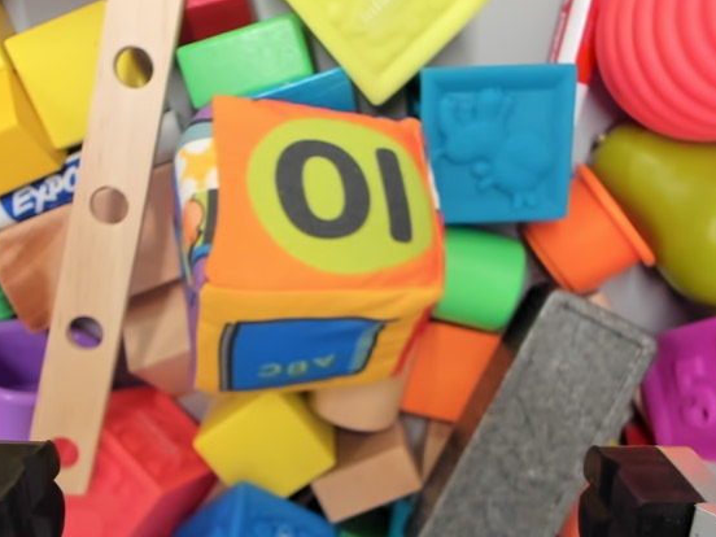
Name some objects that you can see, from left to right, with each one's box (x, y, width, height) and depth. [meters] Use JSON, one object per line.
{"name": "yellow square block", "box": [5, 0, 101, 148], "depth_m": 0.257}
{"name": "yellow square block", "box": [193, 393, 142, 104], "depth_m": 0.282}
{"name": "blue square block", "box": [221, 318, 163, 72], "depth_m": 0.210}
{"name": "blue square block", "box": [253, 67, 104, 45], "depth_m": 0.230}
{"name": "orange fabric cube", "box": [401, 322, 98, 100], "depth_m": 0.298}
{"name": "blue square block", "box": [420, 65, 156, 159], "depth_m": 0.240}
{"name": "green cylinder block", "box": [433, 227, 94, 104], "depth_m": 0.269}
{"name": "orange plastic cup", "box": [524, 165, 131, 128], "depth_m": 0.265}

